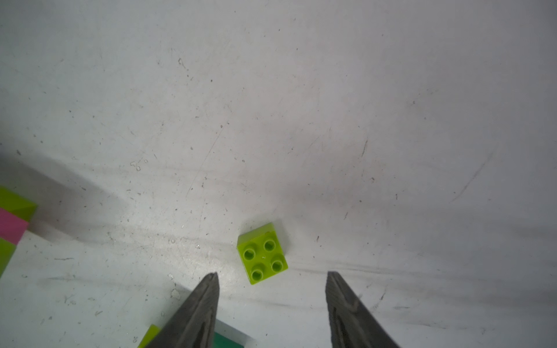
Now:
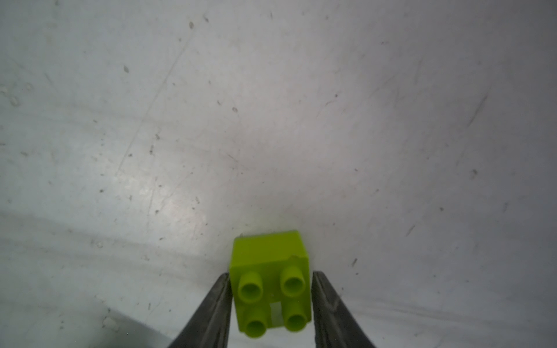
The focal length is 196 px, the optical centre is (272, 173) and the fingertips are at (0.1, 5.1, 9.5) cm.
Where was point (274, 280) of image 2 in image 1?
[260, 246]
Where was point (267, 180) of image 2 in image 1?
[262, 194]
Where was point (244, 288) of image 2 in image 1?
[245, 253]
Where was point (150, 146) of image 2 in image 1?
[202, 183]
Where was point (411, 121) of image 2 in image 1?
[332, 156]
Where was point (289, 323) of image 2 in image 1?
[273, 268]
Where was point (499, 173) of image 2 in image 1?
[387, 178]
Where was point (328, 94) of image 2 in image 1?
[288, 148]
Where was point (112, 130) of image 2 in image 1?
[183, 177]
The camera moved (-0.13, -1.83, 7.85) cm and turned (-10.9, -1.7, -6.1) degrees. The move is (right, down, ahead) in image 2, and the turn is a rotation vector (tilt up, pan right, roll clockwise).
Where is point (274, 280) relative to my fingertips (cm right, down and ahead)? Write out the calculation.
Match in image 1: (260, 246)
Lens distortion: small
Corrected for the turn = (260, 246) rotated by (10.9, 1.7, 6.1) degrees = (261, 205)
Parallax in y = 205 - 280 = -75 px
Pixels from centre = 205 - 173 = 32 px
Depth = (focal length * move down - pixels from centre * move ahead) / parallax = (196 * (-1.83) - 32 * 7.85) / (-75) = (-358.68 - 251.2) / (-75) = -609.88 / (-75) = 8.1 cm
Right of the camera: about 0.1 cm
Down from the camera: about 4.2 cm
From the fingertips = (right, down, depth) - fingertips = (0.1, 4.2, 8.1) - (0.1, 5.1, 9.5) = (0.0, -0.9, -1.4) cm
Between the fingers? maybe
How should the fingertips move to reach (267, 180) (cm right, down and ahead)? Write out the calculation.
Match in image 1: (262, 194)
Lens distortion: small
Corrected for the turn = (262, 194) rotated by (10.9, 1.7, 6.1) degrees = (268, 156)
Parallax in y = 156 - 180 = -24 px
Pixels from centre = 156 - 173 = -17 px
Depth = (focal length * move down - pixels from centre * move ahead) / parallax = (196 * (-1.83) - (-17) * 7.85) / (-24) = (-358.68 - (-133.45)) / (-24) = -225.23 / (-24) = 9.4 cm
Right of the camera = (x - centre x) * depth / focal length = (267 - 272) * 9.4 / 196 = -0.2 cm
Down from the camera = (y - centre y) * depth / focal length = (180 - 173) * 9.4 / 196 = 0.3 cm
From the fingertips = (right, down, depth) - fingertips = (-0.2, 0.3, 9.4) - (0.1, 5.1, 9.5) = (-0.3, -4.8, -0.1) cm
Between the fingers? no
